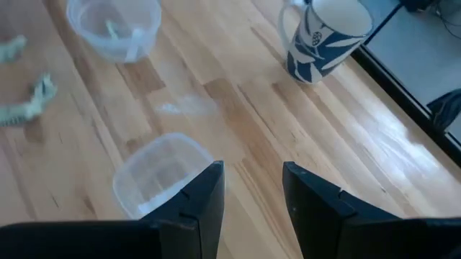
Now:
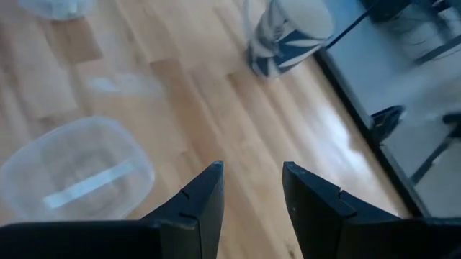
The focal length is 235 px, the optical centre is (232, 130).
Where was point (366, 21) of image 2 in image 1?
[402, 11]
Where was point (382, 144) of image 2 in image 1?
[446, 132]
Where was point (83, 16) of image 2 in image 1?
[147, 57]
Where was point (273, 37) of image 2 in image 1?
[312, 42]
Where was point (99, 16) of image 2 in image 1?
[158, 53]
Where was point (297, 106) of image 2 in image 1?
[344, 105]
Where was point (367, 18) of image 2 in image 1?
[403, 8]
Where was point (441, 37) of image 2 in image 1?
out of view
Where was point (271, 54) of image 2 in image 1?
[312, 59]
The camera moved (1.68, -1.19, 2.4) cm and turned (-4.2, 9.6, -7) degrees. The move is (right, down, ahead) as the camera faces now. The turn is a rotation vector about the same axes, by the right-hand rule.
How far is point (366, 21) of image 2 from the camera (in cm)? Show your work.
In image 1: (402, 11)
Lens distortion: small
With the camera's turn undone = (402, 11) rotated by (4.2, -9.6, 7) degrees = (365, 21)
Shift in x = 365 - 366 = -1 px, too small to triangulate
Depth by eye ≈ 237.9 cm
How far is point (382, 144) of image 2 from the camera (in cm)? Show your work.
In image 1: (446, 132)
Lens distortion: small
With the camera's turn undone = (446, 132) rotated by (4.2, -9.6, 7) degrees = (382, 136)
Shift in y = 136 - 144 = -8 px, too small to triangulate
Depth by eye ≈ 39.3 cm
